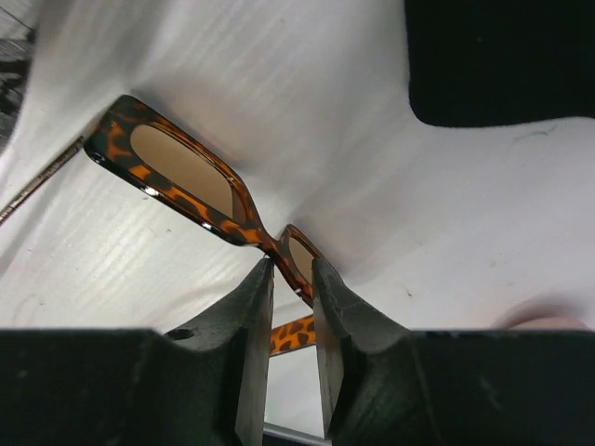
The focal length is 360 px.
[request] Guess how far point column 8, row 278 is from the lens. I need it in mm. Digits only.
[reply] 190
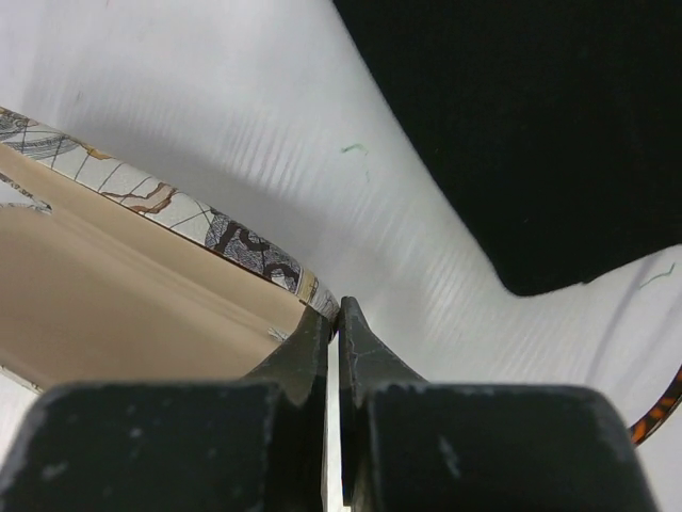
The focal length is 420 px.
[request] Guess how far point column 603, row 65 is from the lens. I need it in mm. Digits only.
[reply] 141
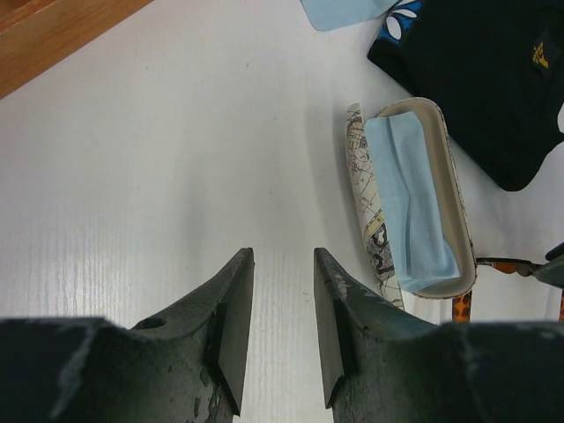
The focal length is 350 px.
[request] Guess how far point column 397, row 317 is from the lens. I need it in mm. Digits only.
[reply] 76
